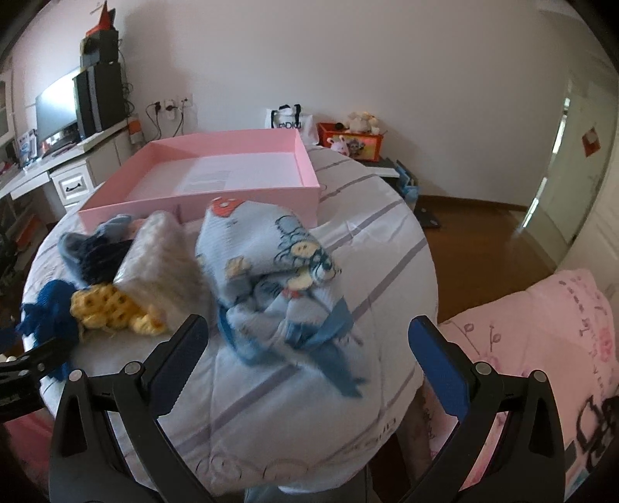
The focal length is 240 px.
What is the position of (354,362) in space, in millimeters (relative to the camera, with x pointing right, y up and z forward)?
(33, -78, 149)

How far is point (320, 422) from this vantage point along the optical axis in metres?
0.12

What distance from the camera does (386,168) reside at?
50.05 inches

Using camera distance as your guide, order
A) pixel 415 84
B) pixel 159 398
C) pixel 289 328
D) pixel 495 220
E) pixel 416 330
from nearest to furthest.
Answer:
pixel 159 398, pixel 416 330, pixel 289 328, pixel 415 84, pixel 495 220

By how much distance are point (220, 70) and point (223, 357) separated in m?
1.41

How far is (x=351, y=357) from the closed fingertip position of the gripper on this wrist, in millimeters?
53

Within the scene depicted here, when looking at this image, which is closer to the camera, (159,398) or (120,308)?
(159,398)

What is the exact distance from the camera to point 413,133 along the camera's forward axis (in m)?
1.41

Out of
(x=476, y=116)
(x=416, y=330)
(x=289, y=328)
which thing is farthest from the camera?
(x=476, y=116)

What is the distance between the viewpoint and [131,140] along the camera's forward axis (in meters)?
0.99

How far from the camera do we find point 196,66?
92.8 centimetres

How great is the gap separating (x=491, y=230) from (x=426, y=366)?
91.86 inches

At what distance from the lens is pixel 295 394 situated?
0.13 metres

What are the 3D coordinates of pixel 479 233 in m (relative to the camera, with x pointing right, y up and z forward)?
(1.486, 0.137, 1.653)

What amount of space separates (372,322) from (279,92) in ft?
4.48

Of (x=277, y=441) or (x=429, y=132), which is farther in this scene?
(x=429, y=132)

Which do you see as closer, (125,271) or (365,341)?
(125,271)

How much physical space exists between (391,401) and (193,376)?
0.13 metres

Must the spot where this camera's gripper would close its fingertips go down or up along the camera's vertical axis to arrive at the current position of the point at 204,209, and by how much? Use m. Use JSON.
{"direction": "up", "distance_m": 0.075}

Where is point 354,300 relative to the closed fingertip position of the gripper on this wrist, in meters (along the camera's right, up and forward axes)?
(0.038, -0.005, 0.059)

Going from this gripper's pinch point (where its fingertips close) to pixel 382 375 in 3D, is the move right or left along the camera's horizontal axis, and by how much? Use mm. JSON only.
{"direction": "right", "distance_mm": 51}

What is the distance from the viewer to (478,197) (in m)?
1.90

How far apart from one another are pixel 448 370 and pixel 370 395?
83 mm

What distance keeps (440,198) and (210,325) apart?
2143 millimetres

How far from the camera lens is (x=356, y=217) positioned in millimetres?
275

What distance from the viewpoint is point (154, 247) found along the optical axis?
0.13 m

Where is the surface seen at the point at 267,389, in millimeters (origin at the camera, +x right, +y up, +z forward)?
(-24, -88, 131)
